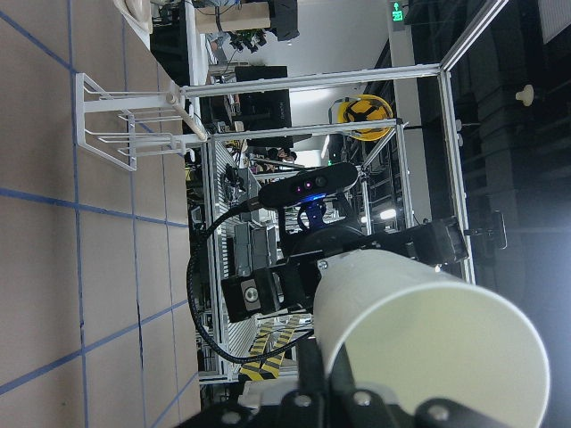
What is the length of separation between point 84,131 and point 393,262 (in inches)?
28.08

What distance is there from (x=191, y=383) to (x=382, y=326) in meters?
1.261

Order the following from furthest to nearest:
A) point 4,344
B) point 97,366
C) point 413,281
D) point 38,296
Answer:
point 97,366 > point 38,296 > point 4,344 > point 413,281

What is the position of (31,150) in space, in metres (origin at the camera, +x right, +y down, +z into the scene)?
(-0.371, -0.091, 0.593)

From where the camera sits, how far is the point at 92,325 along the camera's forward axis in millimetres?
727

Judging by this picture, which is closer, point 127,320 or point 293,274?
point 293,274

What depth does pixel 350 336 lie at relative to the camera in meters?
0.213

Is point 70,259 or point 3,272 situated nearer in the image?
point 3,272

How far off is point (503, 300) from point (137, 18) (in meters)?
1.133

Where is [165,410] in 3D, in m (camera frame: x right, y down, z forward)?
(-0.320, 0.510, 1.064)

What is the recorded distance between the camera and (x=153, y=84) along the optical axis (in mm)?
1165

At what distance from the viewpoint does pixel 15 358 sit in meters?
0.528

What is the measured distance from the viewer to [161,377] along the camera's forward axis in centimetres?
105.3

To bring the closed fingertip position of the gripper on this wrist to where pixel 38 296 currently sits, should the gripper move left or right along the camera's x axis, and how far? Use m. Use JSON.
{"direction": "left", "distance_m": 0.368}

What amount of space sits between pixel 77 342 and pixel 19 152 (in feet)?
1.037

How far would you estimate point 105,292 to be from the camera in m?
0.786

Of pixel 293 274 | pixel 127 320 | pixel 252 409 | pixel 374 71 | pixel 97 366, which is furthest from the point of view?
pixel 374 71

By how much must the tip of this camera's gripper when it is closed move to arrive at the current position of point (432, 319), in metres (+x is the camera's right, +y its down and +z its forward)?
(0.057, -0.007, 0.039)

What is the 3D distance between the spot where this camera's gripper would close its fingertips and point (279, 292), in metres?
0.137

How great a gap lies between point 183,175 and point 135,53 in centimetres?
45.5

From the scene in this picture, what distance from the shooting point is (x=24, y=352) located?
546 millimetres

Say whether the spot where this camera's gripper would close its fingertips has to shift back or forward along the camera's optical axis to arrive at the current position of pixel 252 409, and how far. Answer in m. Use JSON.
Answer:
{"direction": "back", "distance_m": 0.046}

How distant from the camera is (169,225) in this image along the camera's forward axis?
1.210m

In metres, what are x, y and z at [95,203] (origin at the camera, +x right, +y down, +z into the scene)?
(-0.364, -0.018, 0.775)

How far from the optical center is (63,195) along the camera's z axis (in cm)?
67.0

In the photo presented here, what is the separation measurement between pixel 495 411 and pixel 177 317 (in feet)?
3.748

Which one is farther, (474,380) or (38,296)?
(38,296)
